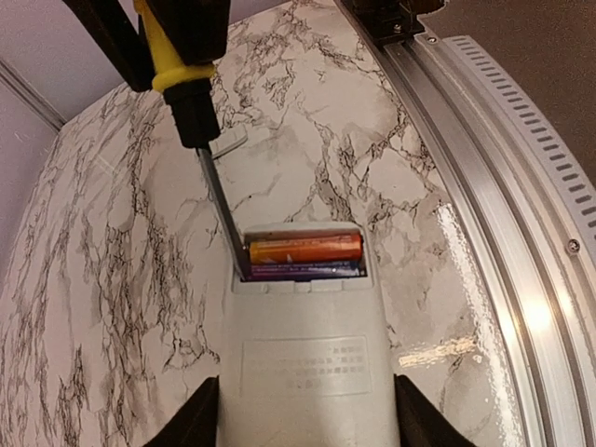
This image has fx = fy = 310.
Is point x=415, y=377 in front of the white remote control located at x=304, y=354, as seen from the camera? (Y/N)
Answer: N.
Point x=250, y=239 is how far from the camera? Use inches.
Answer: 4.8 inches.
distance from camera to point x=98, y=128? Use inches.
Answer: 19.3 inches.
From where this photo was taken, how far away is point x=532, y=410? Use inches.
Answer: 5.4 inches.
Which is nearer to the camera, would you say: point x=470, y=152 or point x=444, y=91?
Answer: Point x=470, y=152.
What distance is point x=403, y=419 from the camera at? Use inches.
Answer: 3.0 inches.
